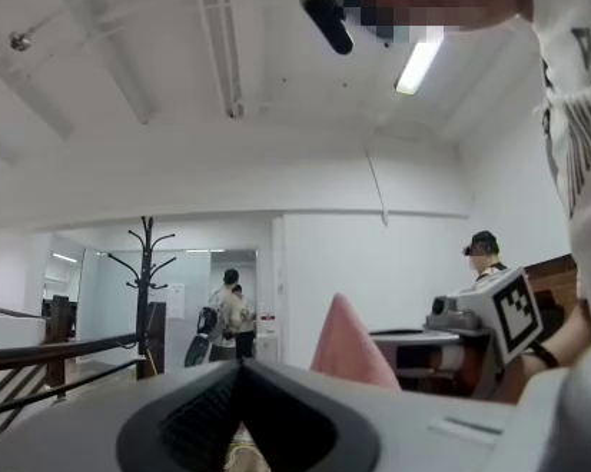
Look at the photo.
1. Taking depth into account, what's the distance between the spot at (325, 388) and the spot at (205, 183) (meters)? Format: JSON
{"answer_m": 2.29}
2. For this image, determine the depth of the spot at (372, 172). Answer in meters. Format: JSON
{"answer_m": 2.44}
3. Could you estimate how far the spot at (248, 77) is from the camera (meters)? Format: JSON
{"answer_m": 1.95}
4. Can you tell how far the spot at (112, 156) is from the camera (meters)? Format: JSON
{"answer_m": 2.04}
5. I need to know: is the spot at (189, 336) nearer the camera than the spot at (205, 183) is? Format: JSON
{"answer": false}
6. I want to know how far the spot at (325, 388) is from the camera. Answer in meters. Format: JSON
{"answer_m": 0.07}
